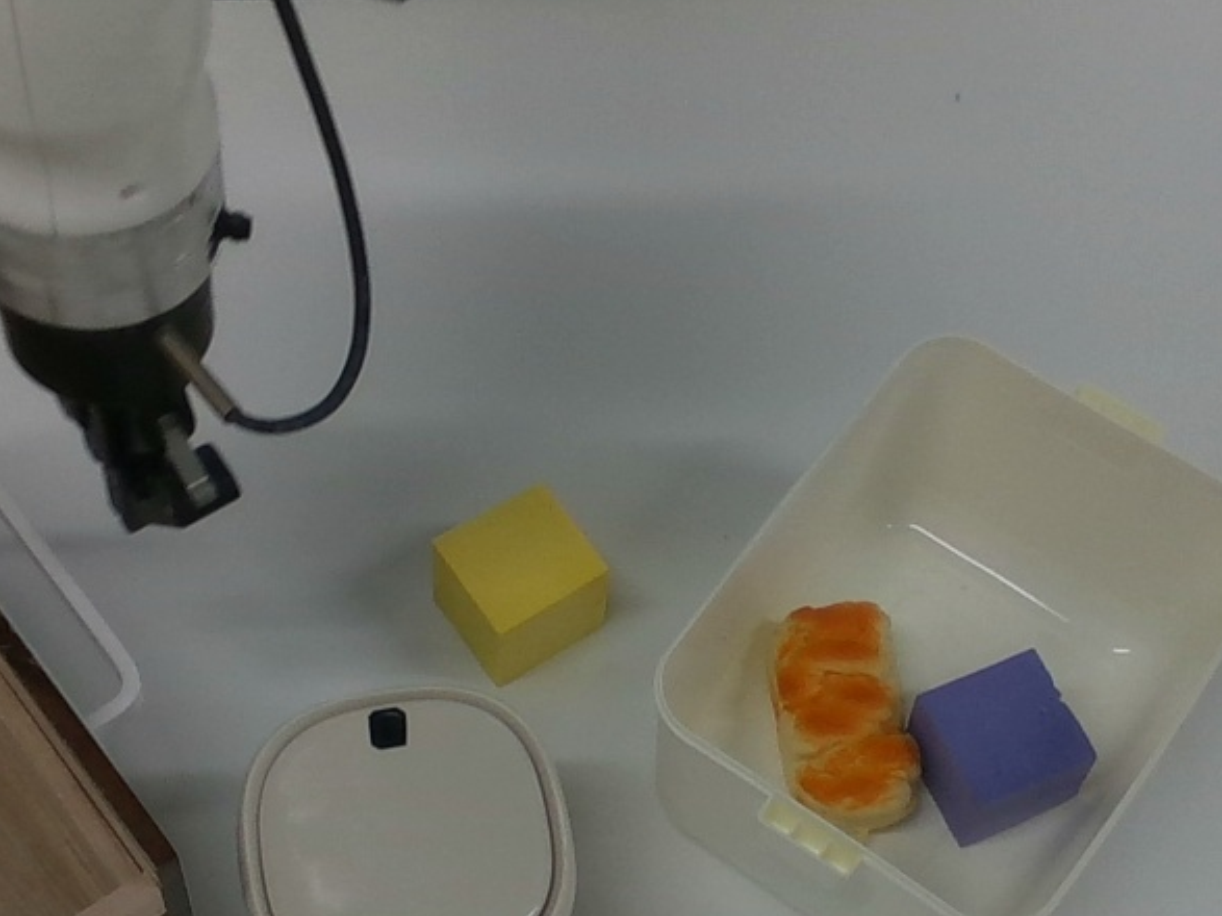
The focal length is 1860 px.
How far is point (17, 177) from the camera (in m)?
0.539
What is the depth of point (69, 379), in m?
0.637
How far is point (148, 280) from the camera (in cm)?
58.5
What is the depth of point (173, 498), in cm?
67.9
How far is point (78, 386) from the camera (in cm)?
64.0
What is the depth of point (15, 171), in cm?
53.7
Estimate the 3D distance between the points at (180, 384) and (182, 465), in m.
0.034
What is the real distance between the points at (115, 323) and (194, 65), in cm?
11.2
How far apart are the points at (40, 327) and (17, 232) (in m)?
0.060
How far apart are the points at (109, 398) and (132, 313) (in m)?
0.057
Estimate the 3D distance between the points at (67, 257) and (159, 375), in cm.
8.3
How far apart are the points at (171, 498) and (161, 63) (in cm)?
20.0
